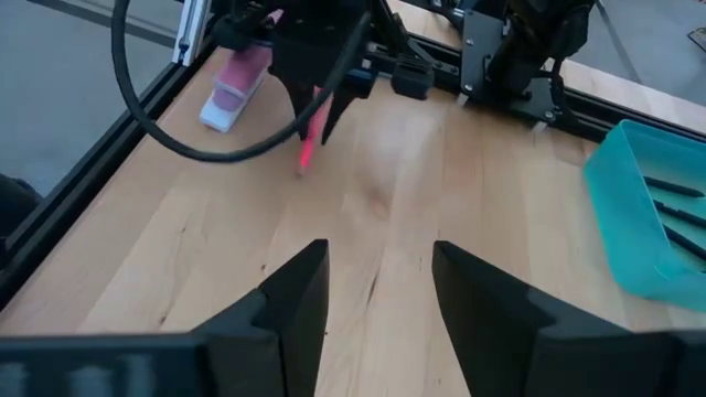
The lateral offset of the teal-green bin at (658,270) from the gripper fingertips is 0.256 meters to the right.
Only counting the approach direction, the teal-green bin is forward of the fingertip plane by 0.174 meters.
